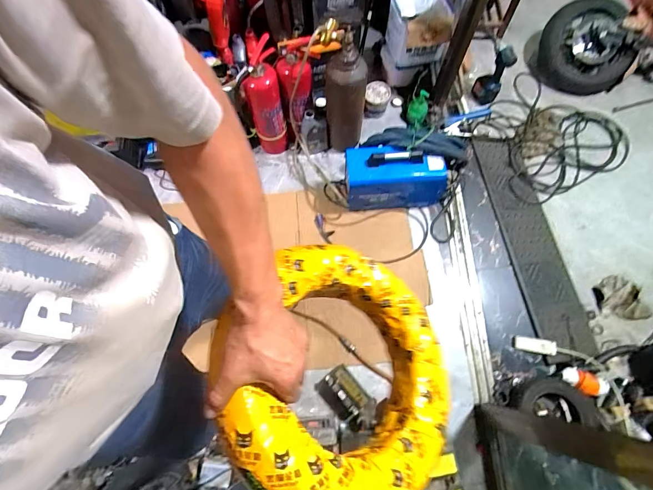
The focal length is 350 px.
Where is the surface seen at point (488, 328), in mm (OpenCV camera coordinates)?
(612, 313, 1315)

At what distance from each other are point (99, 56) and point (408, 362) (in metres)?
0.564

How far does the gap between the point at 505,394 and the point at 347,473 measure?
3.281ft

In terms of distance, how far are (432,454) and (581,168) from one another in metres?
1.645

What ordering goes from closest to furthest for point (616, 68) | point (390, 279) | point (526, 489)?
1. point (390, 279)
2. point (526, 489)
3. point (616, 68)

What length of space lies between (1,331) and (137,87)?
16.9 centimetres

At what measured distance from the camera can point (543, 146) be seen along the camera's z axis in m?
1.614

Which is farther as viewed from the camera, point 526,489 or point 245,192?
point 526,489

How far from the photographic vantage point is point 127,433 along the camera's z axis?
0.542m

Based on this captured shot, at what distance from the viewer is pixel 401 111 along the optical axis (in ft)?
5.466

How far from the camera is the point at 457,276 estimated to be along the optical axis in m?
1.401

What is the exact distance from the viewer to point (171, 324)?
372 millimetres

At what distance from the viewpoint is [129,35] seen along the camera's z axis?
21.2cm

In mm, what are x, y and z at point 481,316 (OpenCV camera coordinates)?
(589, 272, 1328)

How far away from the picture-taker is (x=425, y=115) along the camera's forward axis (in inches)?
62.43

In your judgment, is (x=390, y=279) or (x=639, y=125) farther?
(x=639, y=125)

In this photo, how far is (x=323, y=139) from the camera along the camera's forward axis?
4.936 feet

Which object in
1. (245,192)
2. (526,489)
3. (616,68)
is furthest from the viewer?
(616,68)

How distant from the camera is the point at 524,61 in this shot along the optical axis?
5.715ft

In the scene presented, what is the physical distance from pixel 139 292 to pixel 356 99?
1.166 m

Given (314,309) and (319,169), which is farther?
(319,169)

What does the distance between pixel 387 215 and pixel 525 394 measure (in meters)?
0.805

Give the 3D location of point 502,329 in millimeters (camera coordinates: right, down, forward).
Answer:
(660, 317, 1306)
